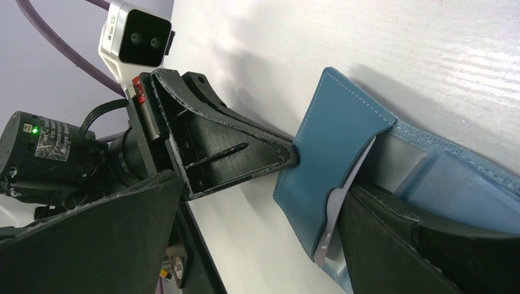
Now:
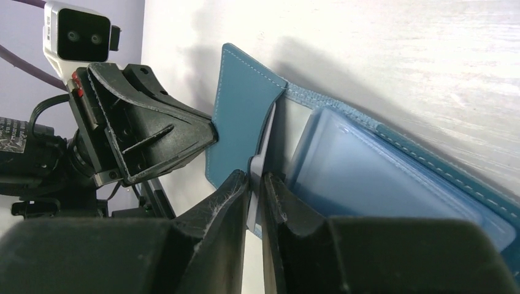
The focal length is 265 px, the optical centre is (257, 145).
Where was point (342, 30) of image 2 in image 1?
[485, 105]
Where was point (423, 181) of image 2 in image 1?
out of view
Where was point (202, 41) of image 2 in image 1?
[254, 52]
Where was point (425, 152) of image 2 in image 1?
out of view
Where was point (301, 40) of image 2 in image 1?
[411, 96]
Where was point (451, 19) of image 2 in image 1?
out of view
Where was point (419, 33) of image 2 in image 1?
out of view
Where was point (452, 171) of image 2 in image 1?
out of view
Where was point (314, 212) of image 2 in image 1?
on the gripper
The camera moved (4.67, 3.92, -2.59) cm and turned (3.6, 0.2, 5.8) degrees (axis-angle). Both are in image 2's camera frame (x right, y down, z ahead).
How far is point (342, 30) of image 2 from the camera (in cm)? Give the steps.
In image 1: (485, 105)
Lens distortion: small
Corrected for the turn = (485, 105) rotated by (-3.6, -0.2, -5.8) degrees = (477, 100)
Parallax in x = 477 - 342 = 135 px
Pixels from centre = 477 - 257 = 220 px
Depth = (focal length × move right - pixels from centre × move ahead) / parallax = (265 × 4.67 - 220 × (-2.59)) / 135 = (1237.55 - (-569.8)) / 135 = 1807.35 / 135 = 13.4 cm
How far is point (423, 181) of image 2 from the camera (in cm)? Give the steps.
In image 1: out of view, so can't triangulate
Depth ≈ 8.6 cm
